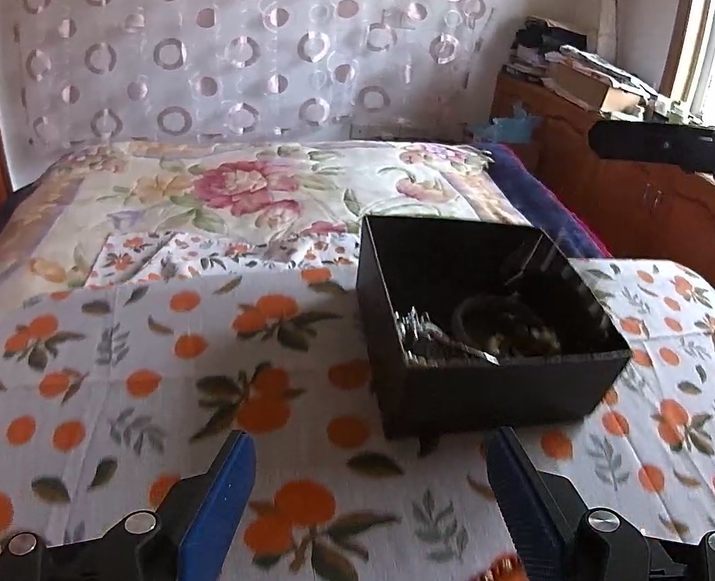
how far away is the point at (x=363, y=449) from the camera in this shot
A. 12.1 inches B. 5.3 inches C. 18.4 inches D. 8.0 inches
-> D
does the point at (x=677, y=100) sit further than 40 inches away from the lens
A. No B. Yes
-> B
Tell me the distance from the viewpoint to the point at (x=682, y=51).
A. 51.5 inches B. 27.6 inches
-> A
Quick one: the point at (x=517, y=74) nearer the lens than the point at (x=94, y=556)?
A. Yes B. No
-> B
